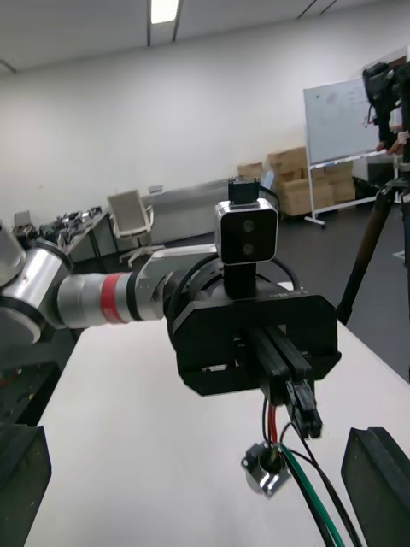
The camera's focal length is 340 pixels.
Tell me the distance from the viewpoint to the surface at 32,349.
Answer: 2730 mm
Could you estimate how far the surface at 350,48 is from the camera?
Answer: 4477 mm
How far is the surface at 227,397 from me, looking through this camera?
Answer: 659 mm
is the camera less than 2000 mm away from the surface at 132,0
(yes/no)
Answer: no
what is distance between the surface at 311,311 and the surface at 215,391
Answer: 87 mm
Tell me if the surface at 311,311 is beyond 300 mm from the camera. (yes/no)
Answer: no
